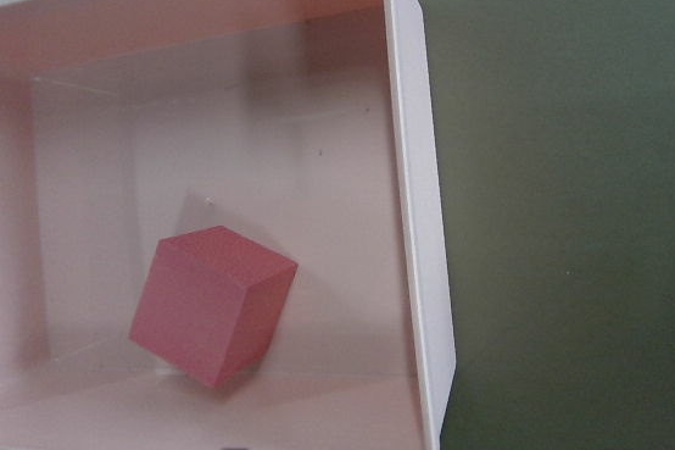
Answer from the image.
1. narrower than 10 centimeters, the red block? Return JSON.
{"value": true}
